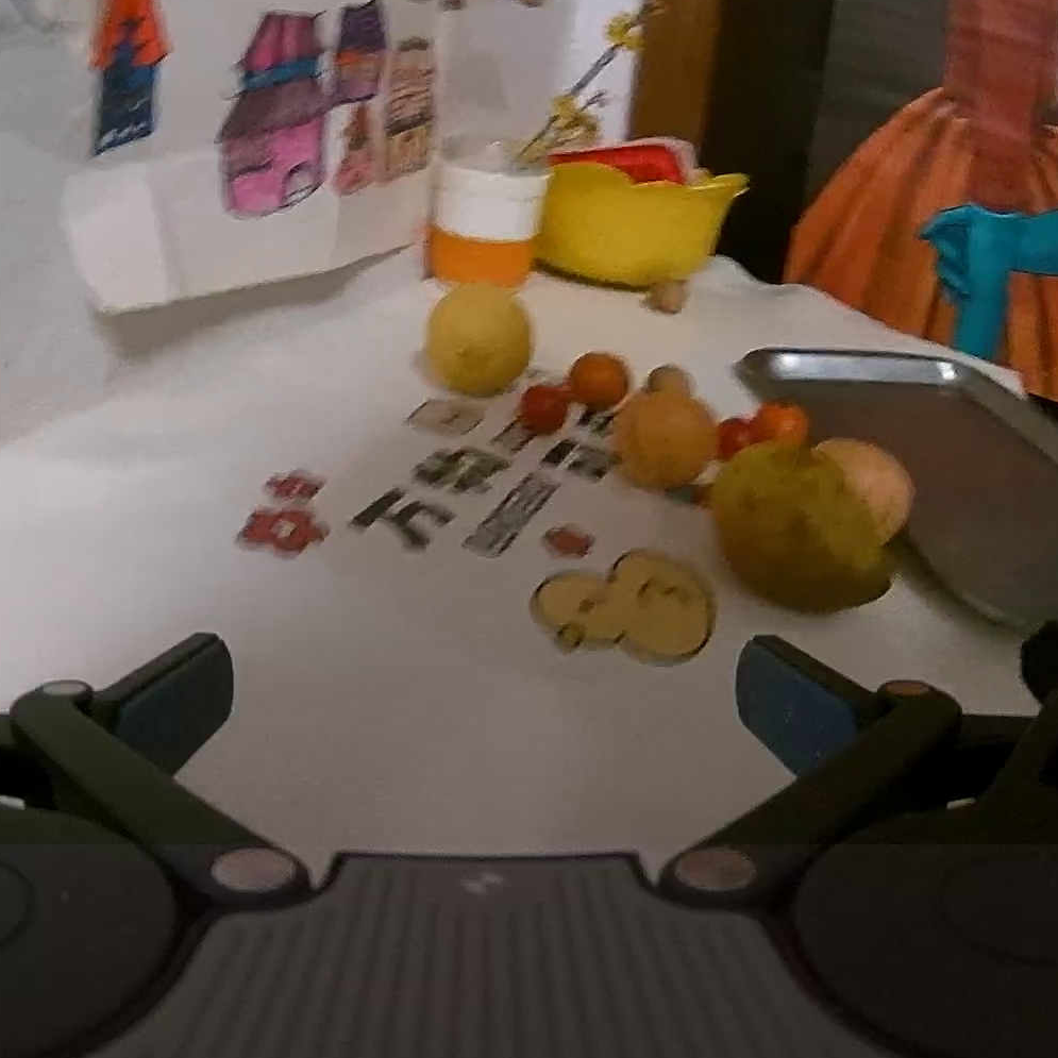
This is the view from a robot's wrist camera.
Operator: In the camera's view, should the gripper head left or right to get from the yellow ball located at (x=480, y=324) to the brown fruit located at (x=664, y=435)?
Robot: right
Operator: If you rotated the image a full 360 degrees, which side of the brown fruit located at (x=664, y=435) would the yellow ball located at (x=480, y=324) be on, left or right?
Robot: left
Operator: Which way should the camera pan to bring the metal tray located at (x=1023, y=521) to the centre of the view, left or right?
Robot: right
